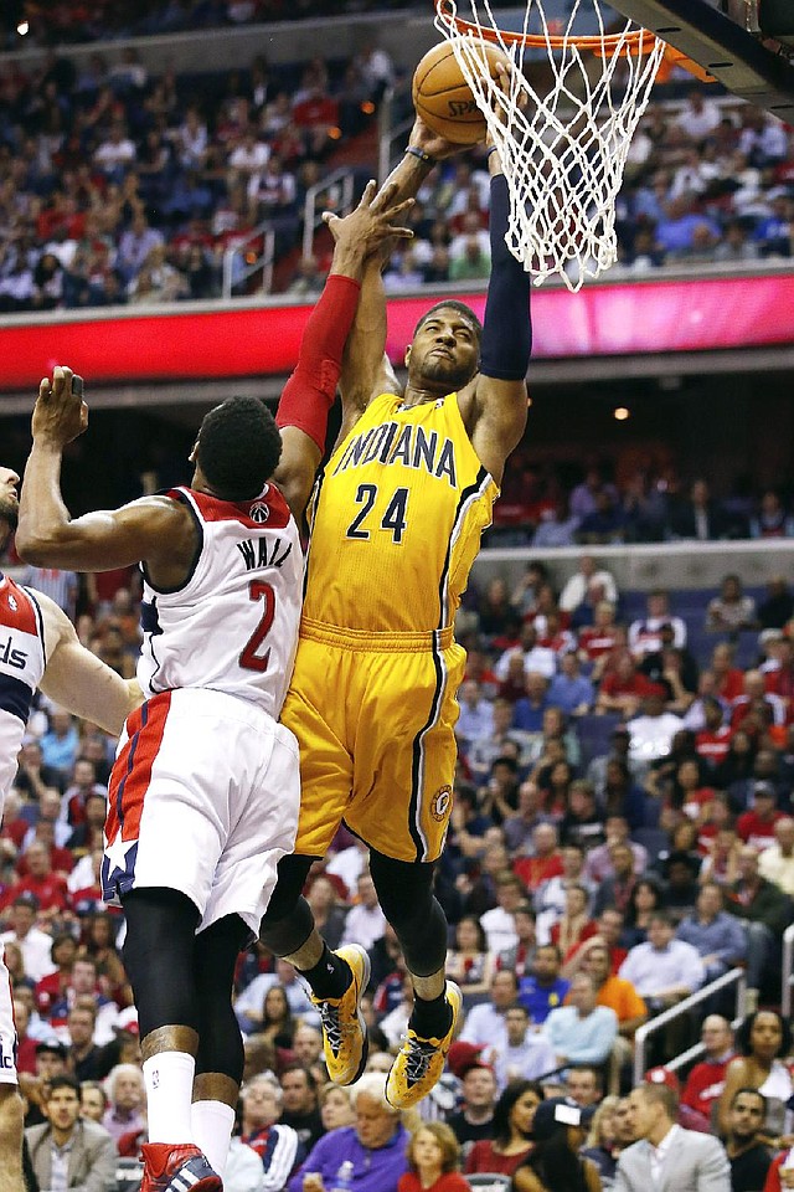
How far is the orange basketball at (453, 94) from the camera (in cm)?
603.1
